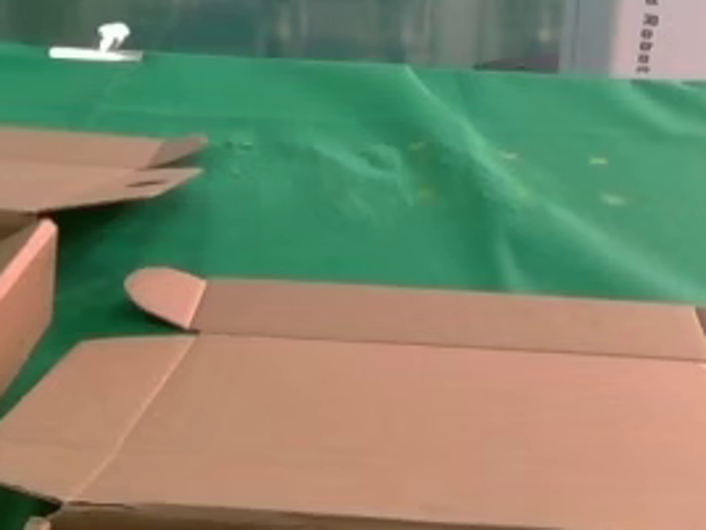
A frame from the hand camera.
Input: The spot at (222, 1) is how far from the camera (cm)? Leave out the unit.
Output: 350
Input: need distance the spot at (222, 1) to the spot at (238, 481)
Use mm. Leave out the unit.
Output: 3349
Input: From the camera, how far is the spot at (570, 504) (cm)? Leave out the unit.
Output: 32
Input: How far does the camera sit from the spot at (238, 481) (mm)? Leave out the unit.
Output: 326
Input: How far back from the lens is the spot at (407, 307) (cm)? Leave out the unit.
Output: 49
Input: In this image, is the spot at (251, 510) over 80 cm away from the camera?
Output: no
